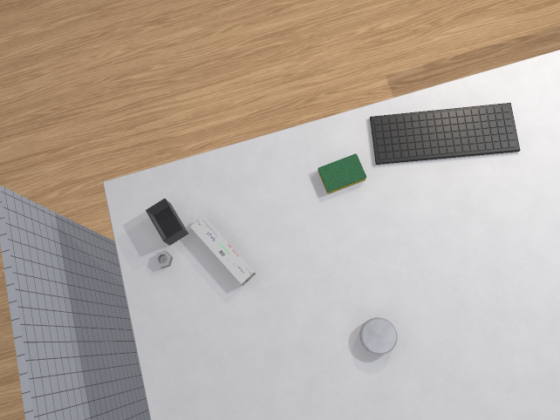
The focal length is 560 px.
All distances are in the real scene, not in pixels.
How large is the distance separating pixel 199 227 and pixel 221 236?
61mm

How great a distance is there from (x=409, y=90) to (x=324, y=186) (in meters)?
1.06

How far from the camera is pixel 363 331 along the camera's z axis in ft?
4.40

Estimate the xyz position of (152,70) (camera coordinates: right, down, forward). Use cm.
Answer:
(-55.5, -60.8, 240.7)

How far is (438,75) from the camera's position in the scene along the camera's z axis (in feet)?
7.62

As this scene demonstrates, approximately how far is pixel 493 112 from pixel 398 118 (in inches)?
9.39

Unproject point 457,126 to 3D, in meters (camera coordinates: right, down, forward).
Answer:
(0.453, -0.213, 1.458)

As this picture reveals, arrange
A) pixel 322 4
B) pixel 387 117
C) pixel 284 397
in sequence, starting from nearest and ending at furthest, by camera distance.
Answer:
pixel 284 397
pixel 387 117
pixel 322 4

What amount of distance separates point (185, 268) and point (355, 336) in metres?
0.45

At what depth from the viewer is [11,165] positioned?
2.35 meters

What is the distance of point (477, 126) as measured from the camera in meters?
1.46

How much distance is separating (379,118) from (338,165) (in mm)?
170

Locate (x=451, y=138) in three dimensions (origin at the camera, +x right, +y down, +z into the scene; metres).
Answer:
(0.435, -0.183, 1.452)

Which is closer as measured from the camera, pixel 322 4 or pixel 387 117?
pixel 387 117

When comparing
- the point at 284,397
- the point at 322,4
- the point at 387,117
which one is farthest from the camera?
the point at 322,4

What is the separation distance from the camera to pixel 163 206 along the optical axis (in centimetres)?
144.8

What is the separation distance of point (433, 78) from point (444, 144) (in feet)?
3.18

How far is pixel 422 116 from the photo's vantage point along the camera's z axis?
4.821 feet

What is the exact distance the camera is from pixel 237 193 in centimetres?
147.0

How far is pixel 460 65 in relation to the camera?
2.33m

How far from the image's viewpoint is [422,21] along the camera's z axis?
2381mm

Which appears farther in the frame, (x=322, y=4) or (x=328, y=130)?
(x=322, y=4)
